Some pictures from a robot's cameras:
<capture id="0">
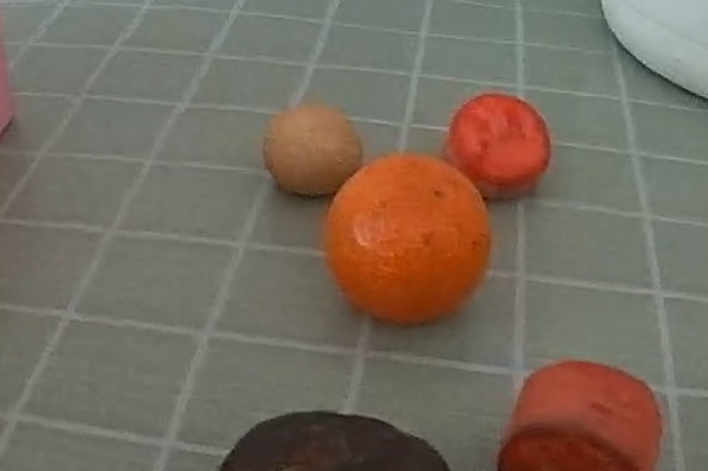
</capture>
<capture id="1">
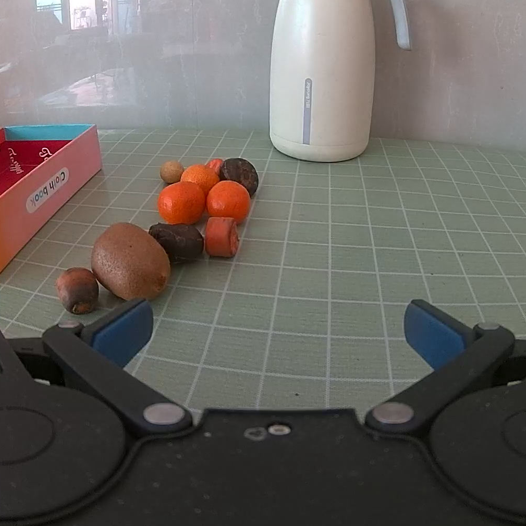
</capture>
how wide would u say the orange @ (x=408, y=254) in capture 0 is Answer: 3.8 centimeters.
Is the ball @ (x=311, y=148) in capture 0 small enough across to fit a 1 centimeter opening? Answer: No.
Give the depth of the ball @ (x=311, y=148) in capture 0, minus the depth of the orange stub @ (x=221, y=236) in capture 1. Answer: -5.2 centimeters.
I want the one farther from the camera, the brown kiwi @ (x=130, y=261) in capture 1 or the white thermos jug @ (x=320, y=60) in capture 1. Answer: The white thermos jug.
